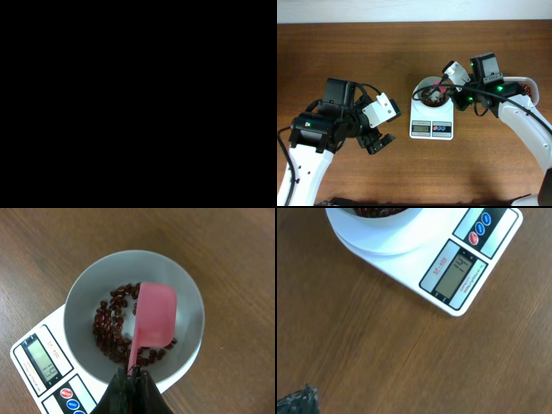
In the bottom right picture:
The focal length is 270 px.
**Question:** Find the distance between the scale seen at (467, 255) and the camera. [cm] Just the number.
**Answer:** 31.0

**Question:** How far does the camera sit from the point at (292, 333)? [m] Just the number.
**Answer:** 0.347

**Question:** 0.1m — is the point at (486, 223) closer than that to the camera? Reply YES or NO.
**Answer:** NO.

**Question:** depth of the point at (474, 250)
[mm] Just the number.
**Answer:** 311

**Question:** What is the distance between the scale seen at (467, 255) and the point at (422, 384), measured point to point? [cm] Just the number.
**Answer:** 16.1

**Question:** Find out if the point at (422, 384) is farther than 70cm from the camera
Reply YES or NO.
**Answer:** NO.

